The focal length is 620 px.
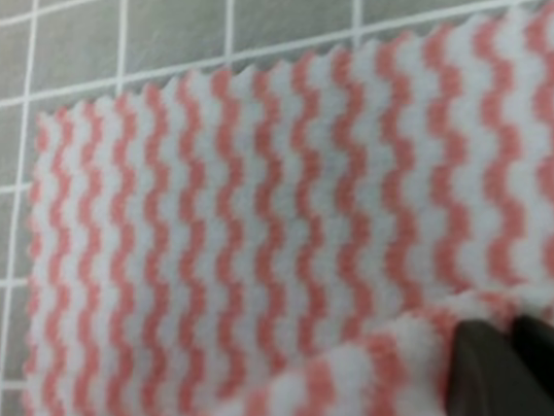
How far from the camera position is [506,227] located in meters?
0.180

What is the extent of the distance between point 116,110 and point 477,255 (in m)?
0.142

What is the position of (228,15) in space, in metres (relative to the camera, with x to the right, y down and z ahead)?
(-0.018, -0.069, 0.231)

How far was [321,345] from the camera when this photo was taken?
0.629 feet

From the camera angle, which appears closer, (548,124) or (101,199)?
(548,124)

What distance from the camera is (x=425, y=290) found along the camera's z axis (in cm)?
18.4

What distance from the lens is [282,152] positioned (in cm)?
21.1

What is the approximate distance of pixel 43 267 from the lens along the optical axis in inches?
9.41

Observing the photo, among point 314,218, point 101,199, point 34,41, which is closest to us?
point 314,218

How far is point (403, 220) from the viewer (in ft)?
0.627

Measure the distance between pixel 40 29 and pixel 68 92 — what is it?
0.116 ft

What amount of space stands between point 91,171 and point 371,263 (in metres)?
0.115

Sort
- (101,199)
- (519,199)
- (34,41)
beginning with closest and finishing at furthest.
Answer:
1. (519,199)
2. (101,199)
3. (34,41)

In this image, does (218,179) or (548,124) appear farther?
(218,179)

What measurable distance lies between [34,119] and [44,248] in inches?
2.19

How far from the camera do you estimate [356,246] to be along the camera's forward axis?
0.195 metres

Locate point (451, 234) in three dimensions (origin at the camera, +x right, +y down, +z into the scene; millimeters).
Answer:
(51, 8, 185)

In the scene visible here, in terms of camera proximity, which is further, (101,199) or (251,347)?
(101,199)

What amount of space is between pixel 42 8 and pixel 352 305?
0.609ft

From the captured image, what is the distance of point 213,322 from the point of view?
0.207 meters

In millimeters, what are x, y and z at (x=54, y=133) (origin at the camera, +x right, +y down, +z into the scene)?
(-89, -30, 250)

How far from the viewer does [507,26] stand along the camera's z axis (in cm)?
19.3

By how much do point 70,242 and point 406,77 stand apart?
0.444ft
